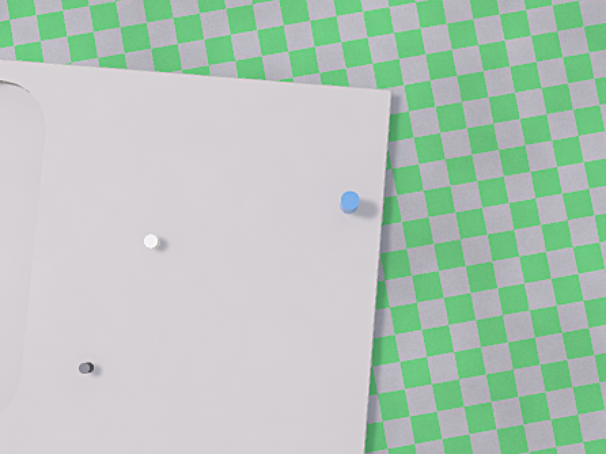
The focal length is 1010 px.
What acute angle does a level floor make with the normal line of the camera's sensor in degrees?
Approximately 84°.
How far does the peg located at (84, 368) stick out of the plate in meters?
Approximately 0.008 m.
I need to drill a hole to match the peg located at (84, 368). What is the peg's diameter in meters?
Approximately 0.004 m.
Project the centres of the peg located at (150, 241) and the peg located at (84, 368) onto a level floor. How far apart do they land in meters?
Approximately 0.055 m.
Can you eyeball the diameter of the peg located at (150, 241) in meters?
Approximately 0.005 m.
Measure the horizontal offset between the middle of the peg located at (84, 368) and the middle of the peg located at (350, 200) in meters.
Approximately 0.121 m.
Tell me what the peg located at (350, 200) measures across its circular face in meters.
Approximately 0.007 m.
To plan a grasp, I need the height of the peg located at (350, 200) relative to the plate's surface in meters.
Approximately 0.016 m.
